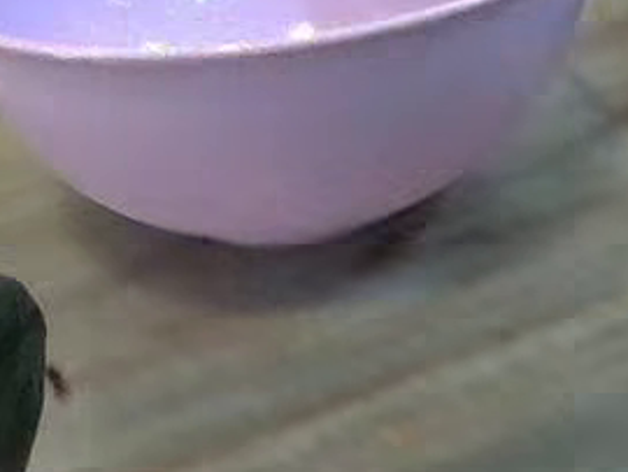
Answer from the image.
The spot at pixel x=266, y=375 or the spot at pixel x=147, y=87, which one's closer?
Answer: spot at pixel x=147, y=87
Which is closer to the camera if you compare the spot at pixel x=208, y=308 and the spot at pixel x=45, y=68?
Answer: spot at pixel x=45, y=68
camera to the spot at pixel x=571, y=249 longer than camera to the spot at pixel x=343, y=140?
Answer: yes
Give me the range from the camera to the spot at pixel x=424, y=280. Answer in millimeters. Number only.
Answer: 190
